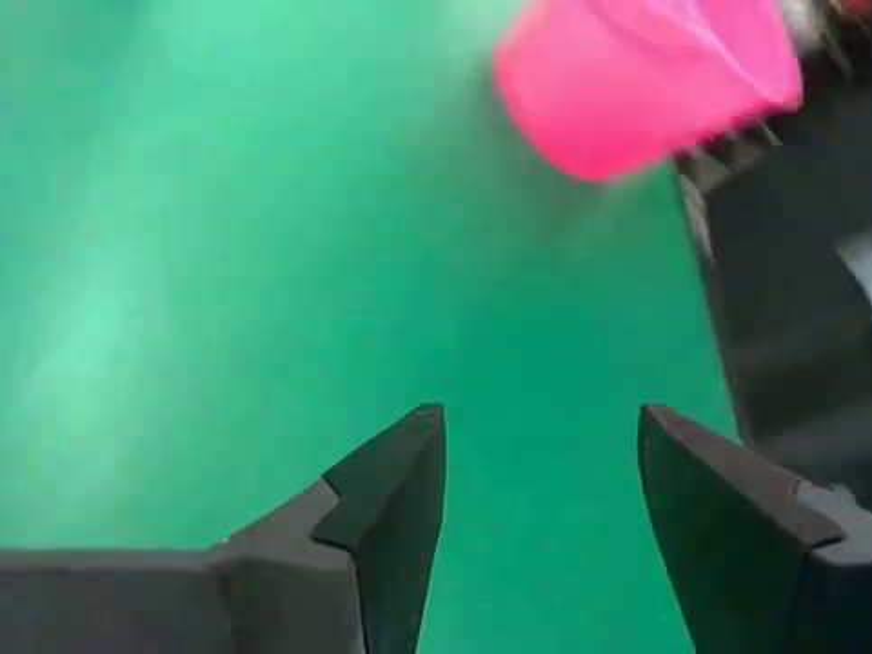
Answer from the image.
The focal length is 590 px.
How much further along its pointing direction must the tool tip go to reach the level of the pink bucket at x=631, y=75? 22.8 centimeters
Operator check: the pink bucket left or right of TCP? Right
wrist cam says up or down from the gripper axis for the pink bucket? Up
